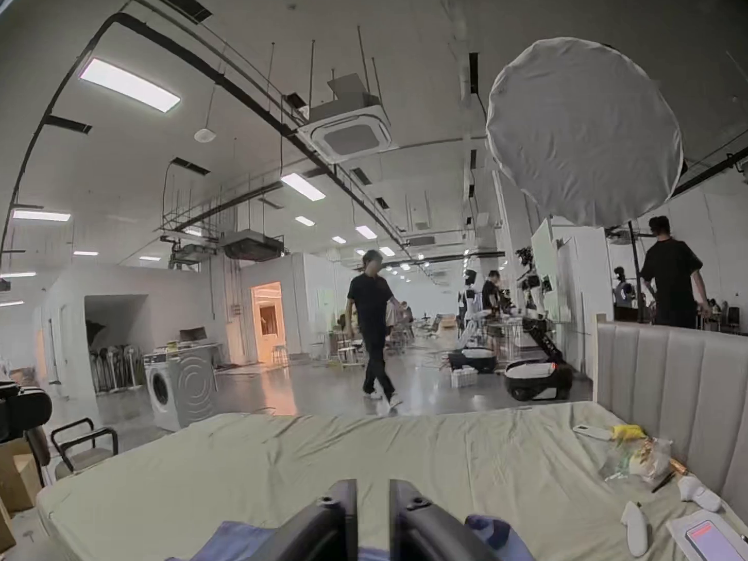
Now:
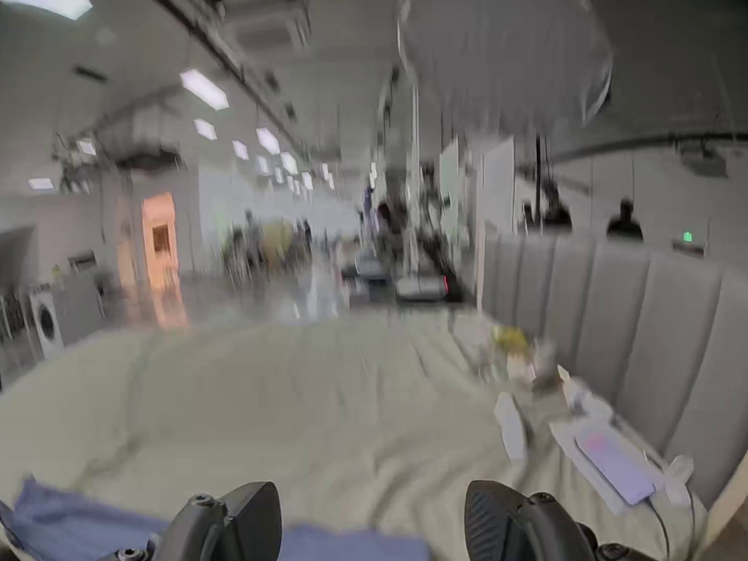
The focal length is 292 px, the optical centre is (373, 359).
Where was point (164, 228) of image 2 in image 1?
[271, 309]
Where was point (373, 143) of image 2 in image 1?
[463, 226]
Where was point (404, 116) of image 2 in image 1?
[489, 198]
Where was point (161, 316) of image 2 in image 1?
[268, 389]
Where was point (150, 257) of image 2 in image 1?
[258, 336]
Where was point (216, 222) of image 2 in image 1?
[321, 306]
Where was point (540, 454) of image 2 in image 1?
[657, 548]
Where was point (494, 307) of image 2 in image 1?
[611, 400]
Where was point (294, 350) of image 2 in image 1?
[429, 454]
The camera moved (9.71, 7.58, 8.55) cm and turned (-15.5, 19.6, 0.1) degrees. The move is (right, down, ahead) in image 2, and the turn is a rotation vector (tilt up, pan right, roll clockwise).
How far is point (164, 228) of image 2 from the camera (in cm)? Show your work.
Same point in image 1: (271, 309)
Lens distortion: too large to triangulate
Depth by eye ≈ 560.0 cm
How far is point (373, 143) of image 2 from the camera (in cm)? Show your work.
Same point in image 1: (463, 226)
Lens distortion: too large to triangulate
Depth by eye ≈ 621.8 cm
